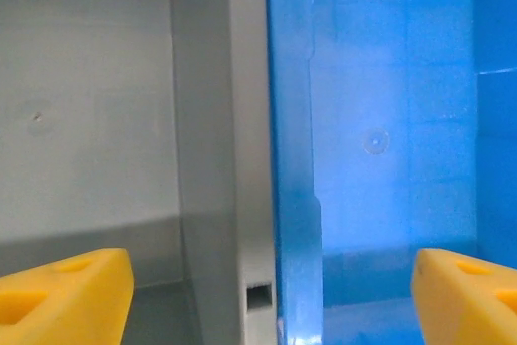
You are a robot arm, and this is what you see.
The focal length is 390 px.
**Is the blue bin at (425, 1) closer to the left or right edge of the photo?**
Right.

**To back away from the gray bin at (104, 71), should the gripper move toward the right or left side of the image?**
Right.

